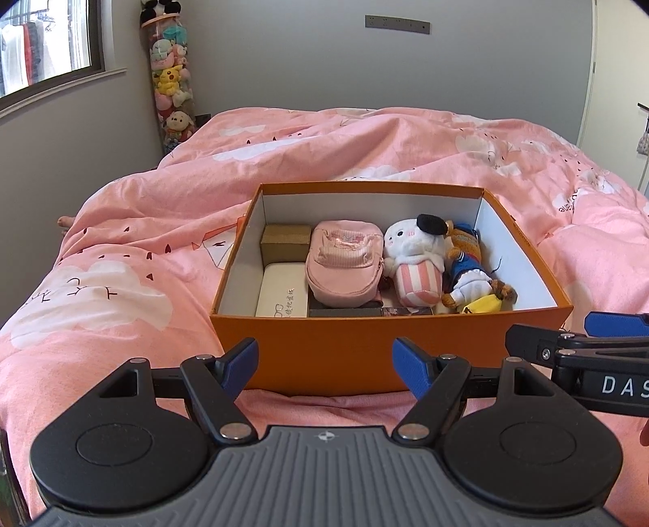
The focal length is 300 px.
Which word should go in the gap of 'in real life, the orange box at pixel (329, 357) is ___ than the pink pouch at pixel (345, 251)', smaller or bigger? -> bigger
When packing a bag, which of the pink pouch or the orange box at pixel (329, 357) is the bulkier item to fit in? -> the orange box
